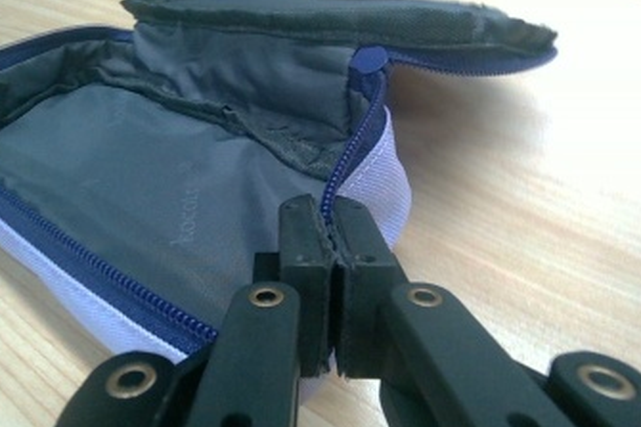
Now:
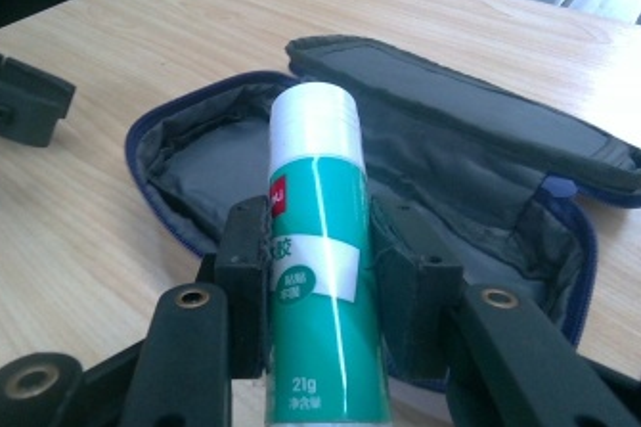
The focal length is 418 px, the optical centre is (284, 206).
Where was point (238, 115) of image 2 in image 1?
[74, 85]
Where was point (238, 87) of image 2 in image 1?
[58, 47]
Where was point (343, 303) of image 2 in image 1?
out of view
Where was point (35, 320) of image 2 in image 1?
out of view
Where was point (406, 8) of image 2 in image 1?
out of view
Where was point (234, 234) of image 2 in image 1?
on the gripper
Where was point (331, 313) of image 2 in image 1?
out of view
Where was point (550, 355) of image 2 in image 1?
on the gripper
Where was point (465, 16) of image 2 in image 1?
out of view
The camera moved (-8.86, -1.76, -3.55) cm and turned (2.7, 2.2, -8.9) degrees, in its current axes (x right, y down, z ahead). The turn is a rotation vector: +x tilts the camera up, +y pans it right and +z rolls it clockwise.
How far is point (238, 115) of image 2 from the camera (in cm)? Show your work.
Same point in image 1: (74, 85)
Lens distortion: small
Corrected for the turn = (74, 85) rotated by (-2.7, -2.2, 8.9) degrees = (77, 72)
Parallax in x = 77 - 238 = -161 px
Pixels from centre = 77 - 284 = -207 px
Depth = (focal length · move right - pixels from centre · move ahead) / parallax = (418 · (-8.86) - (-207) · (-3.55)) / (-161) = (-3703.48 - 734.85) / (-161) = -4438.33 / (-161) = 27.6 cm
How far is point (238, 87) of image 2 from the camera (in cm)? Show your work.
Same point in image 1: (58, 47)
Lens distortion: small
Corrected for the turn = (58, 47) rotated by (-2.7, -2.2, 8.9) degrees = (67, 32)
Parallax in x = 67 - 238 = -171 px
Pixels from centre = 67 - 284 = -217 px
Depth = (focal length · move right - pixels from centre · move ahead) / parallax = (418 · (-8.86) - (-217) · (-3.55)) / (-171) = (-3703.48 - 770.35) / (-171) = -4473.83 / (-171) = 26.2 cm
